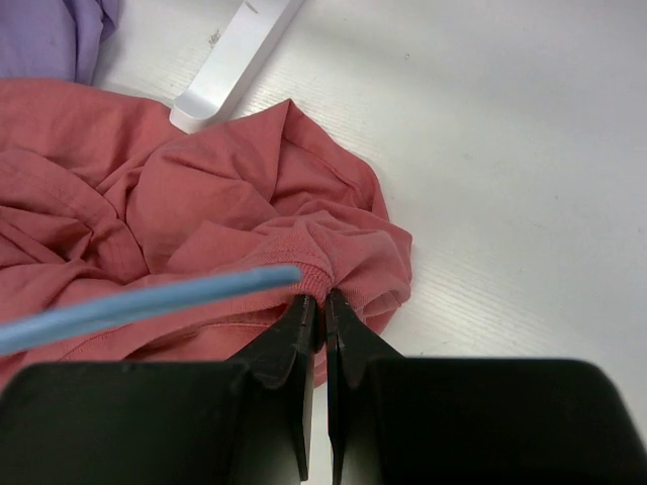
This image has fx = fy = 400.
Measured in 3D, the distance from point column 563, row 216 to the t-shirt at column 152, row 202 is 10.8 inches.
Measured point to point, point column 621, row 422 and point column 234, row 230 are 7.3 inches apart.
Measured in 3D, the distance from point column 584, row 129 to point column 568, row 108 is 0.7 inches.
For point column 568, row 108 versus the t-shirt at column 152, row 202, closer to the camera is the t-shirt at column 152, row 202.
